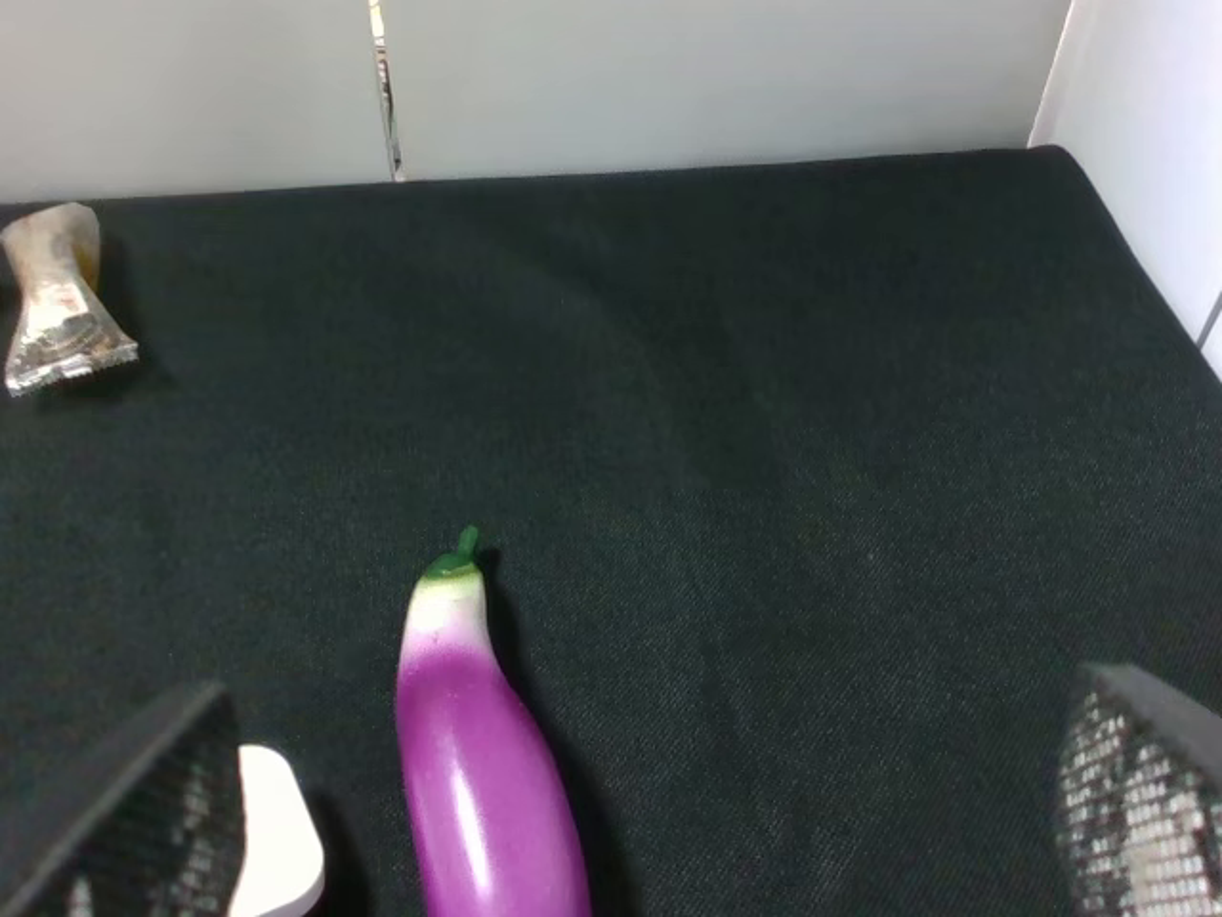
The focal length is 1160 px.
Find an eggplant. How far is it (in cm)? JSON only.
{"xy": [485, 763], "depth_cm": 37.6}
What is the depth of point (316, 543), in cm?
48.5
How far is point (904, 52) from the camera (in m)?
0.678
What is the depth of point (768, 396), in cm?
55.3
